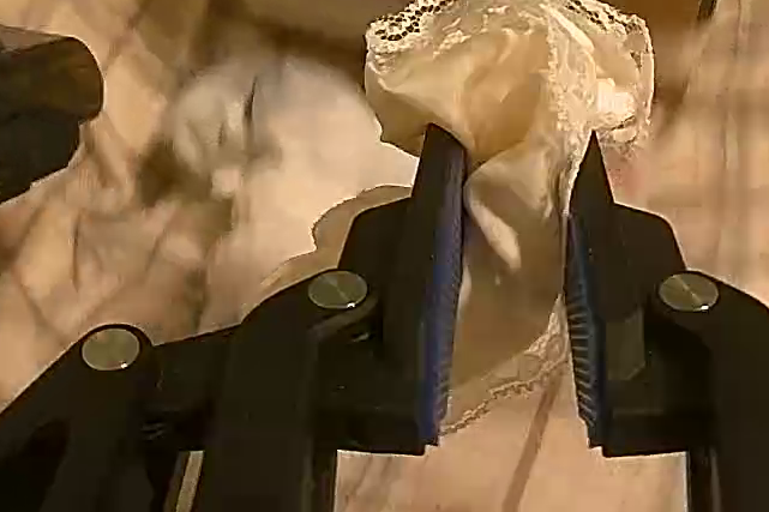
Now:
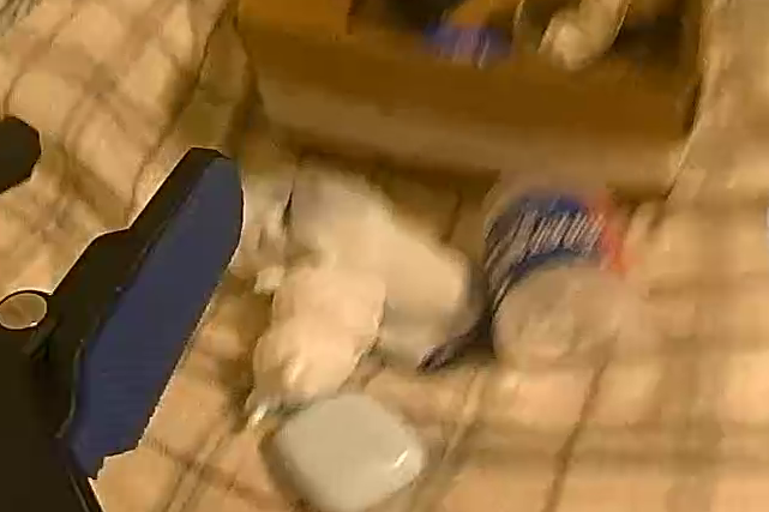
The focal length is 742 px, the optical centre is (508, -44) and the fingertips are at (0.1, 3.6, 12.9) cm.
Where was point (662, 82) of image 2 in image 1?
out of view
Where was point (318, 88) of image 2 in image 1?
out of view
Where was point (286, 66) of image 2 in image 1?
out of view
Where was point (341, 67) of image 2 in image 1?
out of view
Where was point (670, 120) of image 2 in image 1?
[686, 2]
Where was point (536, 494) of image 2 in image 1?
[513, 445]
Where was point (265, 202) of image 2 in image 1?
[227, 92]
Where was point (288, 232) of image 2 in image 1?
[249, 127]
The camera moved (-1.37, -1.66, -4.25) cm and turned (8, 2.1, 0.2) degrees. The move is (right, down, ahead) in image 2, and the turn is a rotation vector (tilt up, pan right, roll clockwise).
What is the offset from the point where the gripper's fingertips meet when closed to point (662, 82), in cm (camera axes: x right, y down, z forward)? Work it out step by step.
In image 1: out of view, so can't triangulate
Depth by eye ≈ 30.1 cm
Right of the camera ≈ 6.4 cm
Down from the camera ≈ 5.2 cm
From the fingertips = (right, down, depth) − fingertips = (6.4, 5.2, 30.1) − (0.1, 3.6, 12.9) = (6.3, 1.6, 17.2) cm
Between the fingers? no
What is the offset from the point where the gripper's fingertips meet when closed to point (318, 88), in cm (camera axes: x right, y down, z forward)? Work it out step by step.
In image 1: out of view, so can't triangulate
Depth by eye ≈ 34.4 cm
Right of the camera ≈ -9.1 cm
Down from the camera ≈ 6.3 cm
From the fingertips = (right, down, depth) − fingertips = (-9.1, 6.3, 34.4) − (0.1, 3.6, 12.9) = (-9.2, 2.7, 21.5) cm
Between the fingers? no
